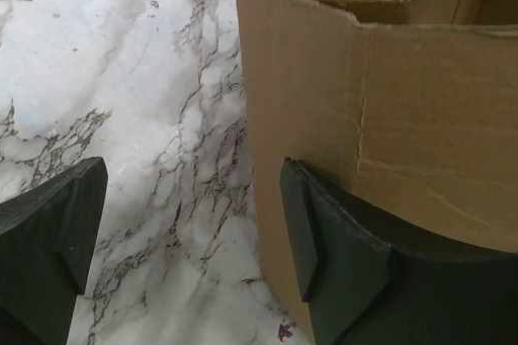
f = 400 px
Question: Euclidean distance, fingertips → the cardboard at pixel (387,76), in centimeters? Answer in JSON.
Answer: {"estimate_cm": 7.5}

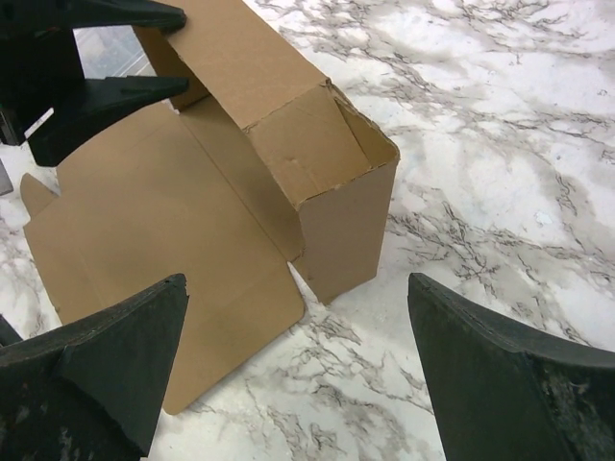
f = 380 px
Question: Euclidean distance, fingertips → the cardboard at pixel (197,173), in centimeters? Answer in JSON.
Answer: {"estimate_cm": 32.5}

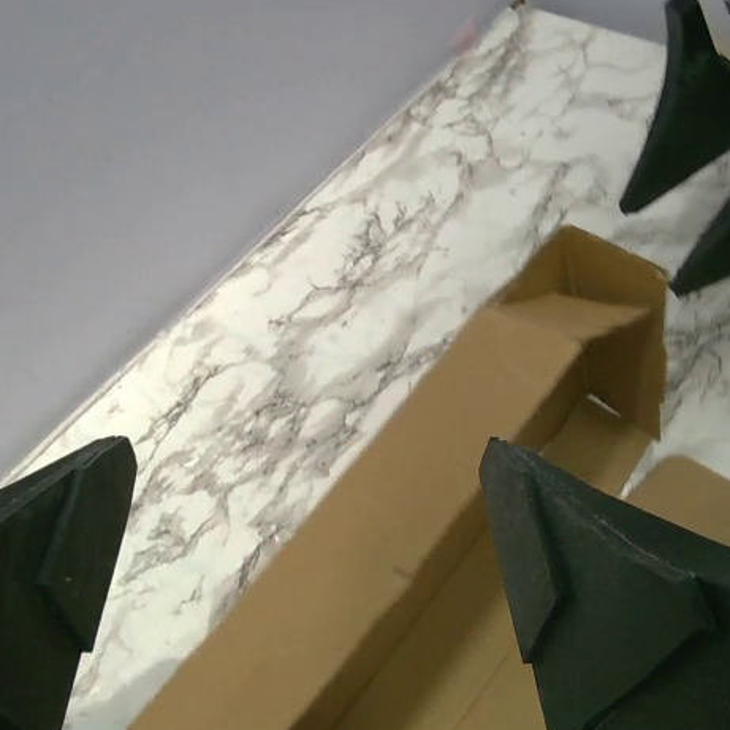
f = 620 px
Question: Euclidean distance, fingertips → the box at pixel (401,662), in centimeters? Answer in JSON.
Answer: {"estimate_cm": 31.5}

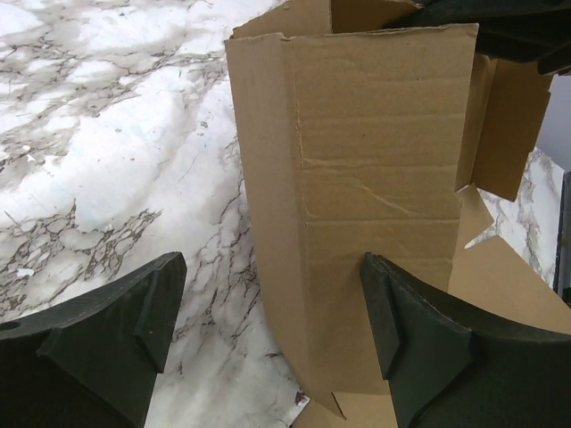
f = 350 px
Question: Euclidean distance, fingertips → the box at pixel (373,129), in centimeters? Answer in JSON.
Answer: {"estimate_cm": 6.7}

